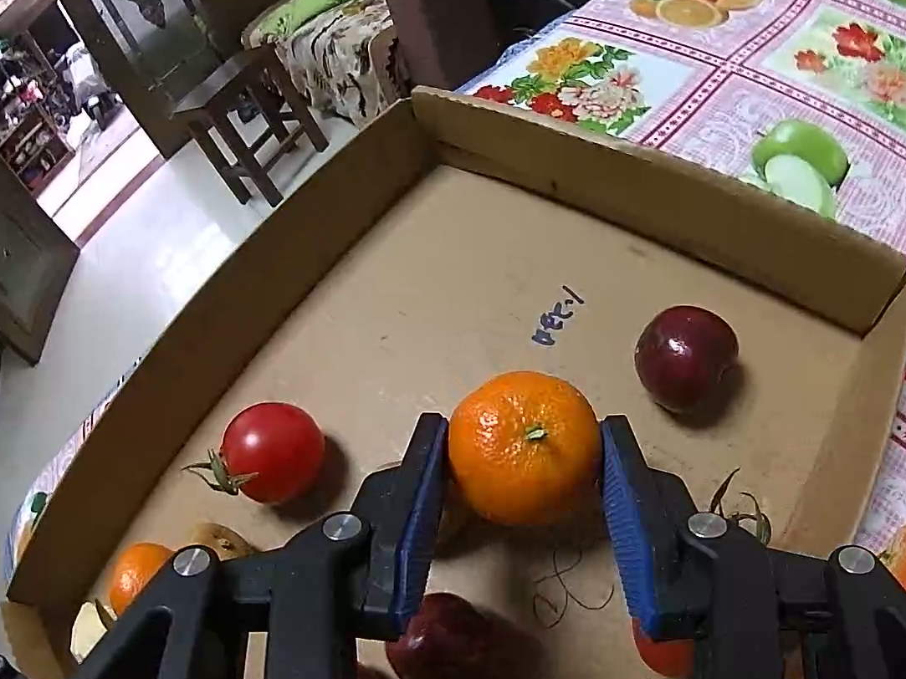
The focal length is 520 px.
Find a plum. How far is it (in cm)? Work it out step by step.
Position in the image: (686, 358)
Endpoints: (665, 410), (703, 308)
Apparent size = sqrt((703 - 665)^2 + (410 - 308)^2) = 109 px
True size: about 2.9 cm
Depth = focal length * true size / apparent size = 520 * 2.9 / 109 = 13.8 cm
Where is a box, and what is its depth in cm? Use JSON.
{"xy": [673, 215], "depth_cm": 15.7}
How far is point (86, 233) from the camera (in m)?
2.167
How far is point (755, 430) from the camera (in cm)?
13.3
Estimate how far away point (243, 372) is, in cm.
18.4
